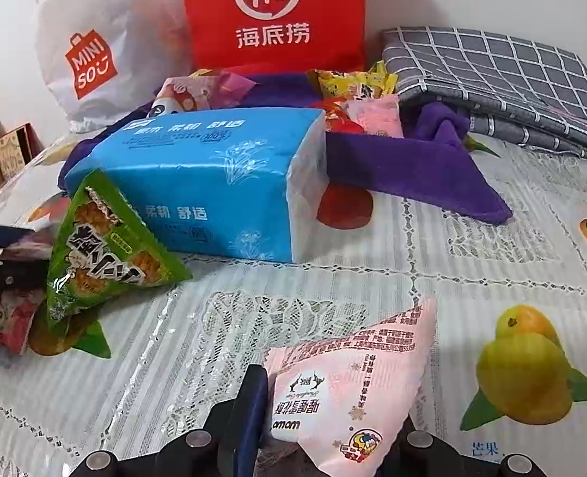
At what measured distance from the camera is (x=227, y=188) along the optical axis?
0.511ft

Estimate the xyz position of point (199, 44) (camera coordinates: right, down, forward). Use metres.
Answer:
(-0.130, -0.270, 0.393)

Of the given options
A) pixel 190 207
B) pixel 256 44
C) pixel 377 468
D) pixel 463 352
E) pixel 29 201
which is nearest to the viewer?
pixel 377 468

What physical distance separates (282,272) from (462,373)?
0.10 m

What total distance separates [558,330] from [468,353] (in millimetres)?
58

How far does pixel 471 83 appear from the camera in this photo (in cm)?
29.9

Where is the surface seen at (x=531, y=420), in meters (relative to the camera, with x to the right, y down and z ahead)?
(0.095, 0.069, 0.094)

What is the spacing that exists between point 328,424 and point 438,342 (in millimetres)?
82

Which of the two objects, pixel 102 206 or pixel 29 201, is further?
pixel 29 201

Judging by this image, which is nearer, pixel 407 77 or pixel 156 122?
pixel 156 122

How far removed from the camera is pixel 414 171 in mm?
209

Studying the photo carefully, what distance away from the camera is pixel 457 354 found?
0.12 meters

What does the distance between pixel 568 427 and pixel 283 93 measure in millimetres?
420

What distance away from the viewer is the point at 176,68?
0.42 m

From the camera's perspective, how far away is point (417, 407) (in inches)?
4.26

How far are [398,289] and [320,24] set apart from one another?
348mm

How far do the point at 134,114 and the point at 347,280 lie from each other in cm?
32.1

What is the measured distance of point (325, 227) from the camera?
7.80 inches

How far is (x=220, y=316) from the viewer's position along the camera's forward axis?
15.3 cm

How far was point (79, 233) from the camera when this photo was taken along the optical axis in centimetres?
13.7

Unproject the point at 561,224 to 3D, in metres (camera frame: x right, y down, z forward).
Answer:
(0.196, -0.019, 0.190)

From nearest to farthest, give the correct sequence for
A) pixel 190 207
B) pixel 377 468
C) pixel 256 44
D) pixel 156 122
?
1. pixel 377 468
2. pixel 190 207
3. pixel 156 122
4. pixel 256 44

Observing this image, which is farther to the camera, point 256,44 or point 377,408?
point 256,44
